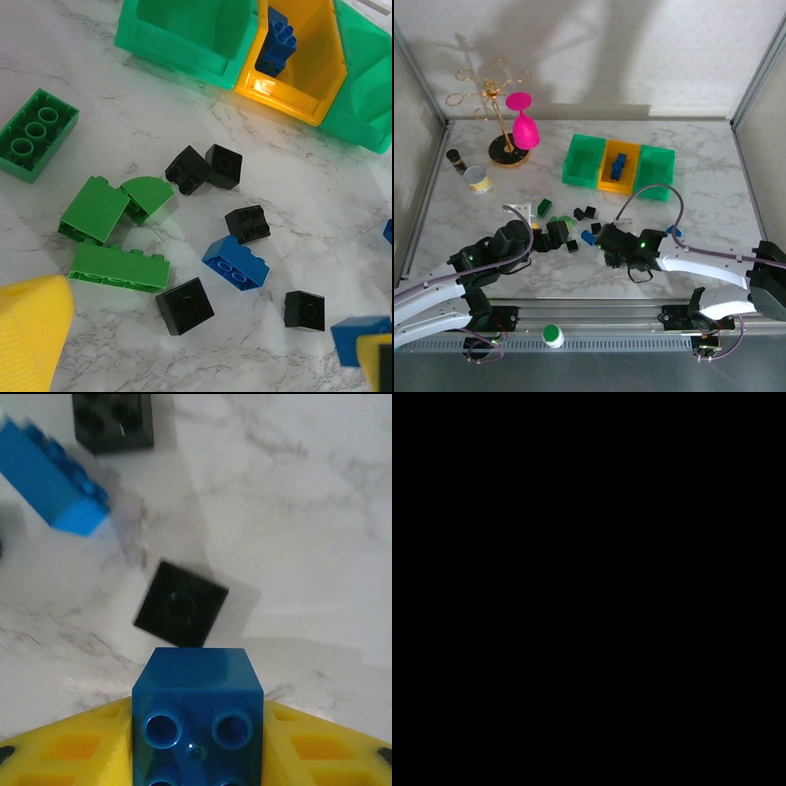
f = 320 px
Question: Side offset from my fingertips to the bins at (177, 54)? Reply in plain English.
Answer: 55 mm left, more or less.

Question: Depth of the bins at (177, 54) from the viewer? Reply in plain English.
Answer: Approximately 302 mm.

